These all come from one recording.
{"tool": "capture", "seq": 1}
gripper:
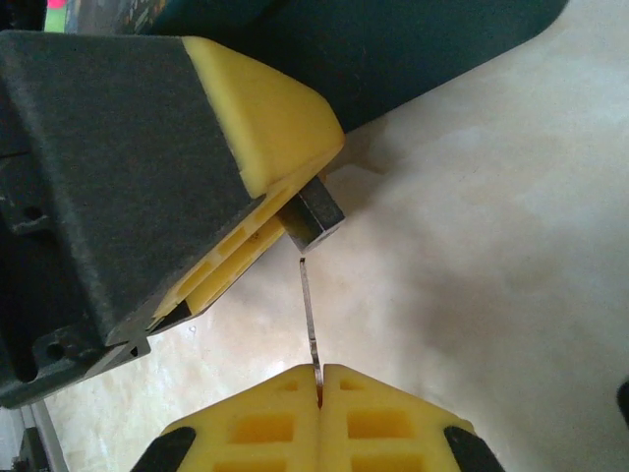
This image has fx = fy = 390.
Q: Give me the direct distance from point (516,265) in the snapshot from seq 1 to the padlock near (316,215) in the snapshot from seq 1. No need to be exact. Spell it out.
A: five centimetres
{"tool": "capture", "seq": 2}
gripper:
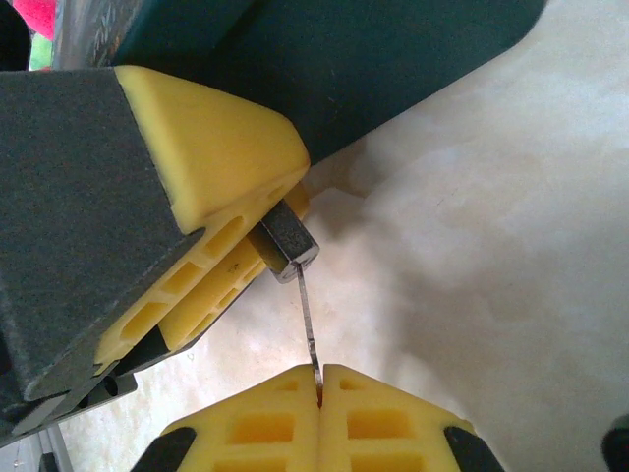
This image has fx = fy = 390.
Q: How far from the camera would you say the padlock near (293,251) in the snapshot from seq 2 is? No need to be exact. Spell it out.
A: nine centimetres
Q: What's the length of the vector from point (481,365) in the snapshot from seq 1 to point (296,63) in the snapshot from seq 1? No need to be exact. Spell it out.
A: nine centimetres
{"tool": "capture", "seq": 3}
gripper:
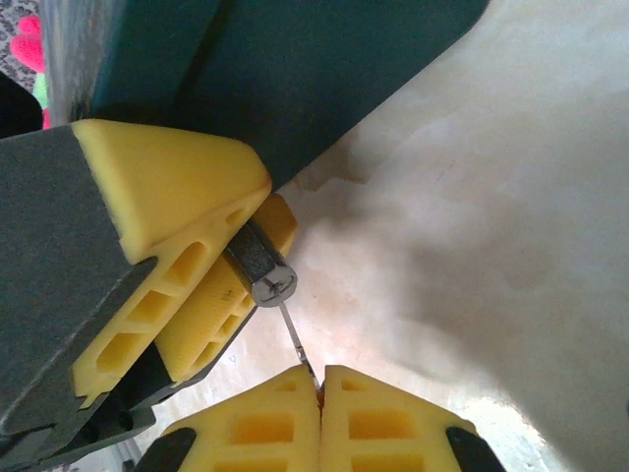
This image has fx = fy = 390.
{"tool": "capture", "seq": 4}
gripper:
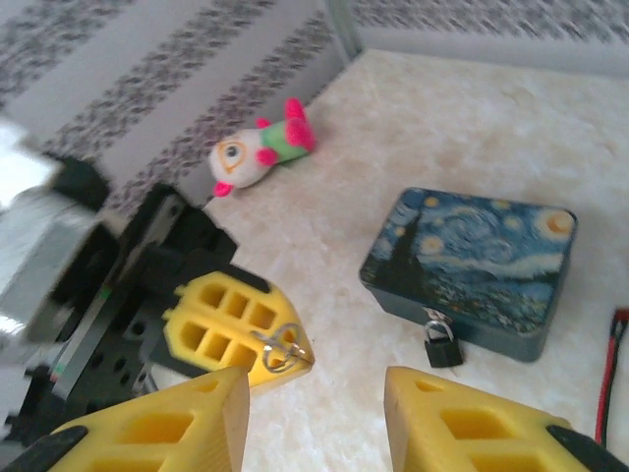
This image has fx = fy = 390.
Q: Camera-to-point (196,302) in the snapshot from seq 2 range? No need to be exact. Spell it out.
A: eleven centimetres
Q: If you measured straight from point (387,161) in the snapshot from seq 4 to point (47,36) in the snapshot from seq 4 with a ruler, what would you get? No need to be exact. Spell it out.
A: fifty-two centimetres
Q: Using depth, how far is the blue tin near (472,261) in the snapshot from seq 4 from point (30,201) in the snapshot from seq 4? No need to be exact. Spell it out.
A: thirty-four centimetres
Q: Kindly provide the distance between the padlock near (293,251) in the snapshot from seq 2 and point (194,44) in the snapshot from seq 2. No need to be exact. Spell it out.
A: five centimetres
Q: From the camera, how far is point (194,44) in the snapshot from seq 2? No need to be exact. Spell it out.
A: eight centimetres
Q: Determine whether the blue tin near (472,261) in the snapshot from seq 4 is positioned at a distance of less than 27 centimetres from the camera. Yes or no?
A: no
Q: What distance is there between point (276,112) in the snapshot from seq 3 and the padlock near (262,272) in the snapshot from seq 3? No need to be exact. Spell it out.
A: four centimetres
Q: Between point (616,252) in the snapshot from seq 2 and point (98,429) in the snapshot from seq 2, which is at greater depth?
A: point (98,429) in the snapshot from seq 2
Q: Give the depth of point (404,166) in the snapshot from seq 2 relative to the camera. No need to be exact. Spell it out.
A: eleven centimetres
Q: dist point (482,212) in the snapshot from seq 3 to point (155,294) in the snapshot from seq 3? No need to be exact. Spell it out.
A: eight centimetres
